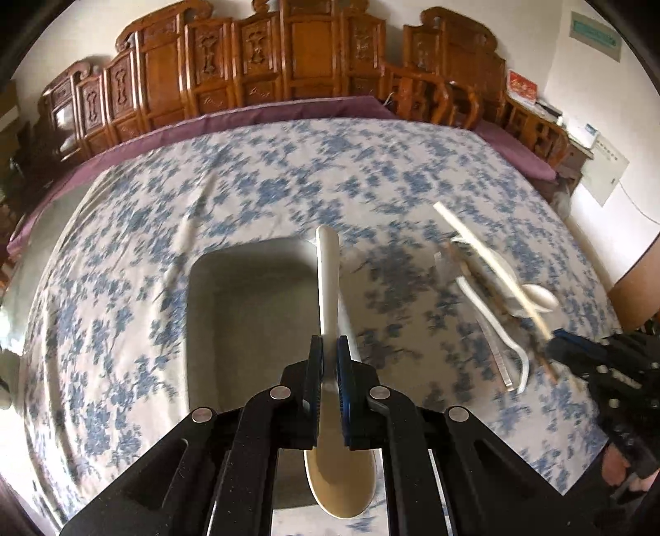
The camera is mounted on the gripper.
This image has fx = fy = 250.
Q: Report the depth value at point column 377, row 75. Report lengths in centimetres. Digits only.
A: 89.6
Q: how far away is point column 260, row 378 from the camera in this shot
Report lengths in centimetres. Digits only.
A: 19.9
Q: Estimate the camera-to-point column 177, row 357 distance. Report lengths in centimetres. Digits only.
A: 20.5
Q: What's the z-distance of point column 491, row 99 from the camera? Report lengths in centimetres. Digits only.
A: 97.7
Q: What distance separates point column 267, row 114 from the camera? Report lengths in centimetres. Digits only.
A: 81.3
